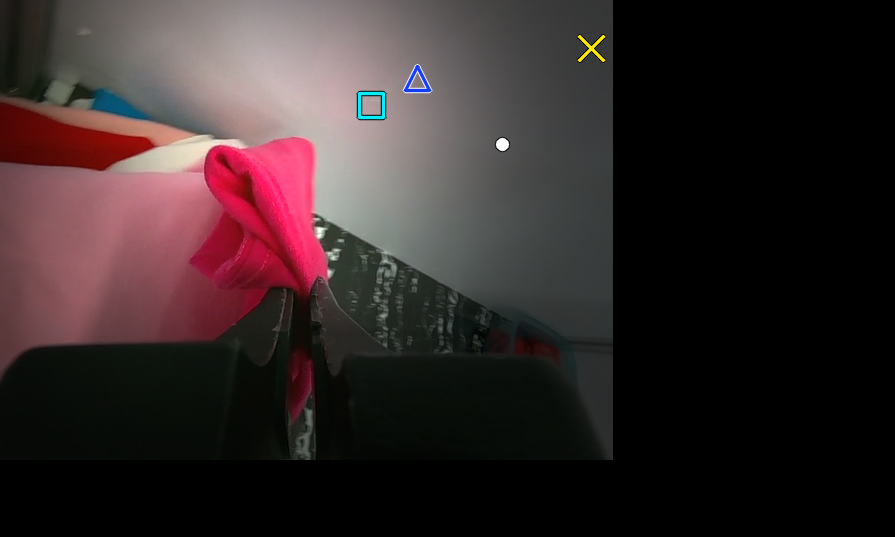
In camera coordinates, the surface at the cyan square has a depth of 31.1 cm.
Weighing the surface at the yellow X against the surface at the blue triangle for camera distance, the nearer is the surface at the yellow X.
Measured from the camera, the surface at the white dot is 32.0 cm away.
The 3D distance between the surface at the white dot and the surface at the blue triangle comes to 10.6 cm.
